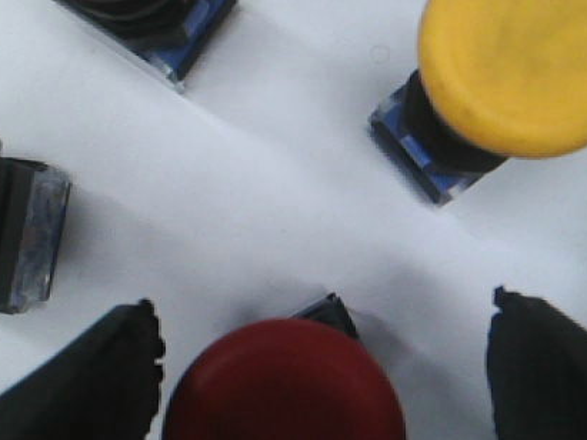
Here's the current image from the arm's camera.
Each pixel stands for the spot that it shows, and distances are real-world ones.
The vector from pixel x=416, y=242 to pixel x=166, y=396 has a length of 0.08 m.
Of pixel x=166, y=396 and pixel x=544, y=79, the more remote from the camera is pixel x=166, y=396.
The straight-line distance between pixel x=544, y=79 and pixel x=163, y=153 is 0.11 m.
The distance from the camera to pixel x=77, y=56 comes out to 0.19 m.
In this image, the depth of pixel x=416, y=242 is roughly 0.19 m.
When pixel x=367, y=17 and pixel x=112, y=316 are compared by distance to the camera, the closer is pixel x=112, y=316.
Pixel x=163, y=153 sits 0.19 m from the camera.
